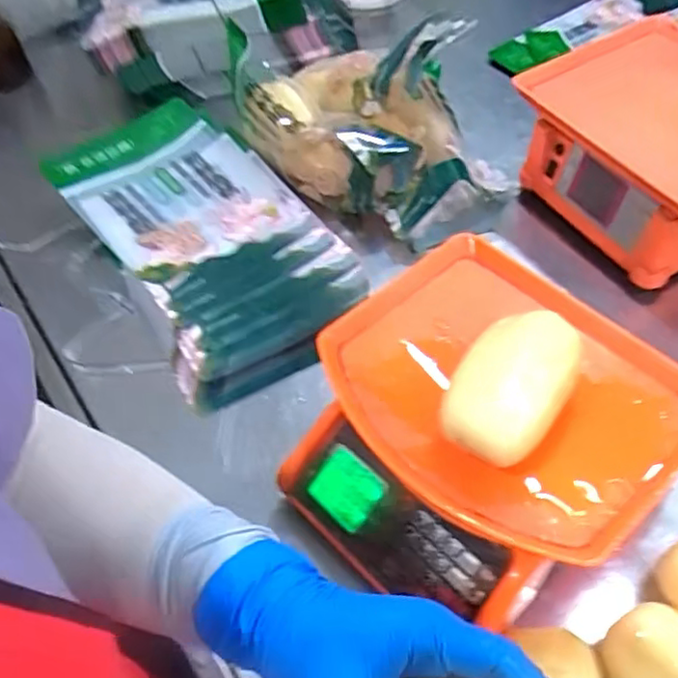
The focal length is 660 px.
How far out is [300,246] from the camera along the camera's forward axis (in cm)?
77.1

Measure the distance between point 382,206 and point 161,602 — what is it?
583 millimetres

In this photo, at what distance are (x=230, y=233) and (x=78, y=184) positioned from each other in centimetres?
20.0

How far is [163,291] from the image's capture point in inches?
29.35

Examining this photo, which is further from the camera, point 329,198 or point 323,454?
point 329,198

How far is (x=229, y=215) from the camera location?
81.6 cm

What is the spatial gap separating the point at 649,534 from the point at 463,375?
0.800ft

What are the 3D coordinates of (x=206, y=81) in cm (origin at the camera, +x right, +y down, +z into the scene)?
(-17.9, -35.8, 102.7)

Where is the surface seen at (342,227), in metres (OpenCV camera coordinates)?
(0.010, -0.133, 0.846)

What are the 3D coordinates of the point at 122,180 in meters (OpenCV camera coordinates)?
(-0.253, -0.182, 0.860)

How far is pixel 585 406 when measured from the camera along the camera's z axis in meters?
0.48

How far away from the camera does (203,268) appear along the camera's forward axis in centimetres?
77.2

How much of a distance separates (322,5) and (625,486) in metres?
0.89

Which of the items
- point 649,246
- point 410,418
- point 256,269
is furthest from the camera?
point 256,269

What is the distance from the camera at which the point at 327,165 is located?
32.86 inches

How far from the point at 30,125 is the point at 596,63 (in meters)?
0.81

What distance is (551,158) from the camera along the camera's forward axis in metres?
0.79

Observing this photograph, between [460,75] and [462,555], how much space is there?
759mm

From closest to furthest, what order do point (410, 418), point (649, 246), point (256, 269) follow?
point (410, 418) < point (649, 246) < point (256, 269)

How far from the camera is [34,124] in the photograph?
109.0 cm

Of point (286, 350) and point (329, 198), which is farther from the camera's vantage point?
point (329, 198)

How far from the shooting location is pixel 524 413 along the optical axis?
0.45 meters
